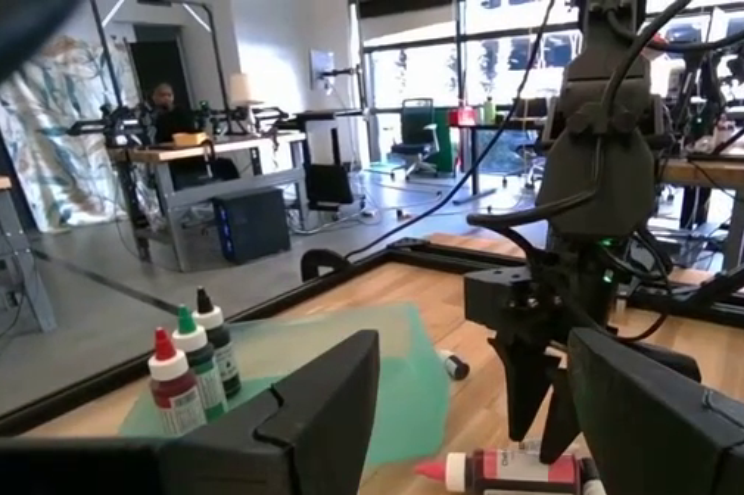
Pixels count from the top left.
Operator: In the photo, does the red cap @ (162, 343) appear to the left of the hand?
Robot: Yes
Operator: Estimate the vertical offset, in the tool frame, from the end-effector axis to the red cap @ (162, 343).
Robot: Down 13.0 cm
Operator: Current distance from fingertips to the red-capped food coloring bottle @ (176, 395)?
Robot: 36.1 cm
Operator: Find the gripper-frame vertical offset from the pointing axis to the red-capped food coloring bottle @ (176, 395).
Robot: Down 17.2 cm
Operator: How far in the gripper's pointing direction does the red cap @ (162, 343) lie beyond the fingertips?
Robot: 24.0 cm
